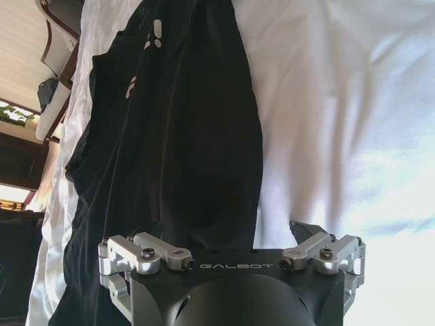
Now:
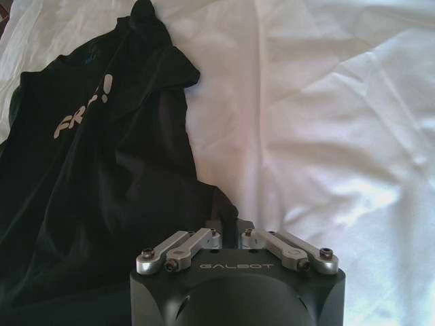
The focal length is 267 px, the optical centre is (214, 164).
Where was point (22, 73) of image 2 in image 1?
[93, 57]
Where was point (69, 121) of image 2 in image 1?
[135, 81]
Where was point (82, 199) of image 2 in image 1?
[155, 133]
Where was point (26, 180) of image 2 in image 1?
[111, 139]
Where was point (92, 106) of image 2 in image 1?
[146, 52]
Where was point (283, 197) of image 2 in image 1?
[362, 42]
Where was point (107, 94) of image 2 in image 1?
[159, 38]
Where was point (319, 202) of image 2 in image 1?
[417, 23]
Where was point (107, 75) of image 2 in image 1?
[155, 21]
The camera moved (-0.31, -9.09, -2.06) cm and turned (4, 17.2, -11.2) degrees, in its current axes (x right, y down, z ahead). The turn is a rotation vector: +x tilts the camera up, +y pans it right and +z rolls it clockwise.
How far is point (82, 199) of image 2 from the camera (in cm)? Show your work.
Match in image 1: (155, 133)
Lens distortion: small
Corrected for the turn = (155, 133) rotated by (-4, -17.2, 11.2) degrees = (70, 129)
Parallax in y = 129 - 199 = -70 px
Pixels from centre = 129 - 164 = -35 px
Depth = (focal length × move down - pixels from centre × move ahead) / parallax = (267 × (-9.09) - (-35) × (-2.06)) / (-70) = (-2427.03 - 72.1) / (-70) = -2499.13 / (-70) = 35.7 cm
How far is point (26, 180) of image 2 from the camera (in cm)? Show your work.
Match in image 1: (111, 139)
Lens distortion: small
Corrected for the turn = (111, 139) rotated by (-4, -17.2, 11.2) degrees = (12, 123)
Parallax in y = 123 - 180 = -57 px
Pixels from centre = 123 - 164 = -41 px
Depth = (focal length × move down - pixels from centre × move ahead) / parallax = (267 × (-9.09) - (-41) × (-2.06)) / (-57) = (-2427.03 - 84.46) / (-57) = -2511.49 / (-57) = 44.1 cm
